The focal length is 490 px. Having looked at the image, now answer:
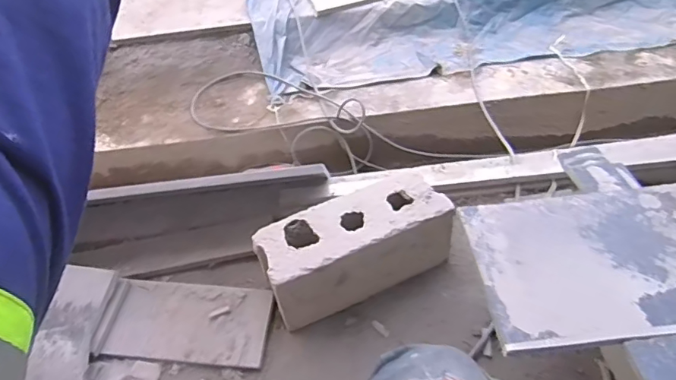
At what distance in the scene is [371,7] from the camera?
1781 mm

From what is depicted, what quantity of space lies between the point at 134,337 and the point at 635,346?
0.896 meters

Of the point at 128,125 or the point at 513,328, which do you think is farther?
the point at 128,125

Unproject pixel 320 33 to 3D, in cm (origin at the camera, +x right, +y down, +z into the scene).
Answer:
(-6.2, -56.9, 176.7)

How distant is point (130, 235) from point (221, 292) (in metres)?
0.330

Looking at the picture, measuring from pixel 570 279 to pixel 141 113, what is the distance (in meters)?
1.400

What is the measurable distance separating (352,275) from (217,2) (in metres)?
1.362

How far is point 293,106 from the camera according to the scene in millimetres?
1551

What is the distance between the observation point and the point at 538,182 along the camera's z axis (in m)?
1.175

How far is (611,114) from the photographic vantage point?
1.546m

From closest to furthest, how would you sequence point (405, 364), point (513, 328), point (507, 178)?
point (405, 364)
point (513, 328)
point (507, 178)

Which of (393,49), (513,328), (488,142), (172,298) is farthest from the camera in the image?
(393,49)

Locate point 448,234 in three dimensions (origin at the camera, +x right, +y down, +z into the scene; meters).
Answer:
(0.230, 0.092, 1.012)

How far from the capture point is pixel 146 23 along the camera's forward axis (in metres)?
1.862

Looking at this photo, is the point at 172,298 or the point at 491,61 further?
the point at 491,61

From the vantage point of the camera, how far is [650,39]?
1649 millimetres

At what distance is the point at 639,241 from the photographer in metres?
0.792

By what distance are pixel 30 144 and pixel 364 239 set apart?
2.461 feet

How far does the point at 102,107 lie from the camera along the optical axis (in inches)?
66.30

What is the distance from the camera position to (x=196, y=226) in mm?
1196

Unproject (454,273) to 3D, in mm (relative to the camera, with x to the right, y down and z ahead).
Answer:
(253, 182, 1057)

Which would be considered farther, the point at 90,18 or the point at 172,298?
the point at 172,298

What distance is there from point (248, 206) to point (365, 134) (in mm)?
520
